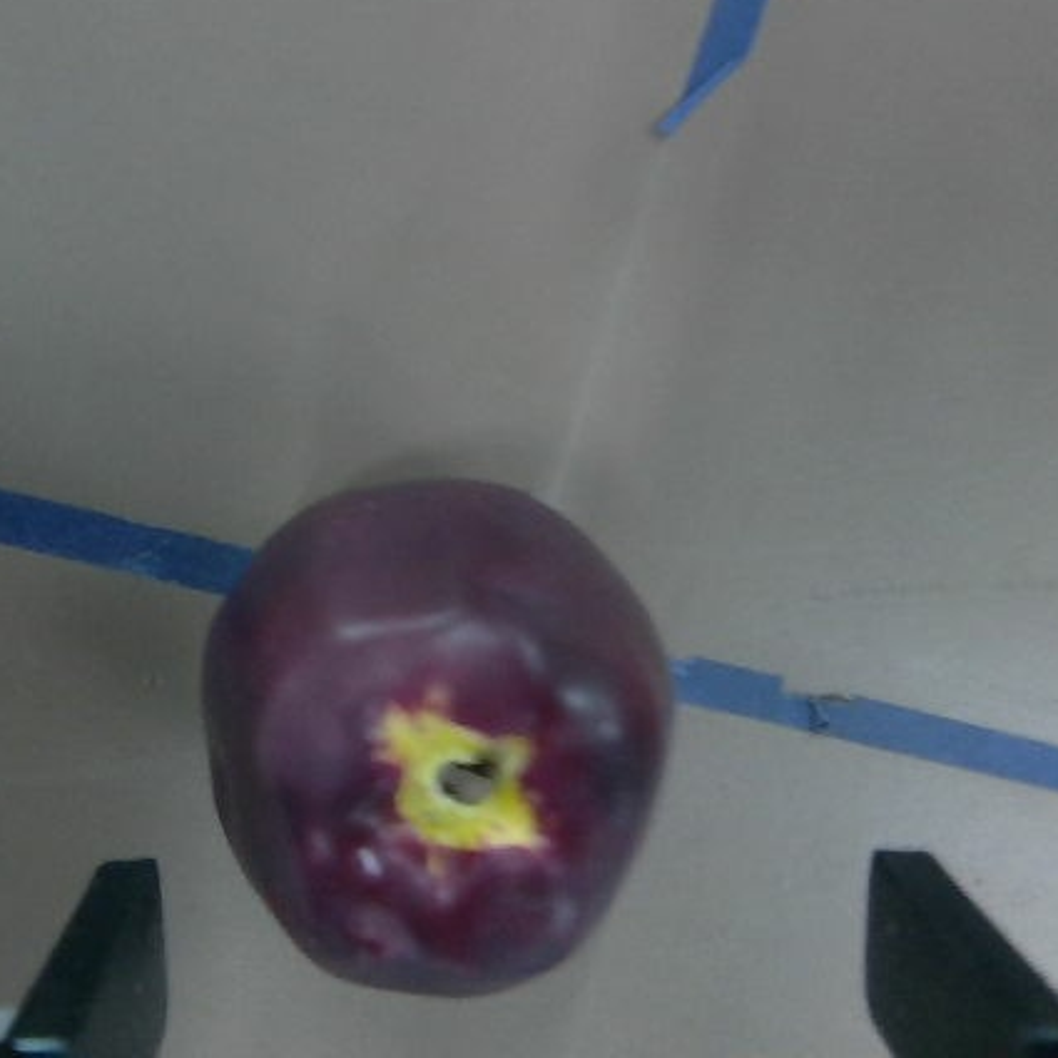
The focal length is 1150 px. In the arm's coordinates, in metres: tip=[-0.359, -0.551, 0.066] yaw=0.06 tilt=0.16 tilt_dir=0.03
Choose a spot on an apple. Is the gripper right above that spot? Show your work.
Apple: at (436, 683)
Going straight down, the gripper lands at: (507, 879)
Error right in the image: about -0.009 m
Error up in the image: about 0.028 m
Image right, in the arm's axes = (cos(yaw), sin(yaw)) = (cos(0.06), sin(0.06)) = (0.998, 0.060)
Image up, in the arm's axes = (-sin(yaw), cos(yaw)) = (-0.060, 0.998)
Move = error right * image right + error up * image up = -0.009 * (0.998, 0.060) + 0.028 * (-0.060, 0.998) = (-0.011, 0.027) m
Target = tip + move = (-0.359, -0.551) + (-0.011, 0.027) = (-0.370, -0.524) m
Length of the move = sqrt((-0.011)^2 + 0.027^2) = 0.029 m
Lined up (within 0.02 m)? 0.029 >= 0.02, so no
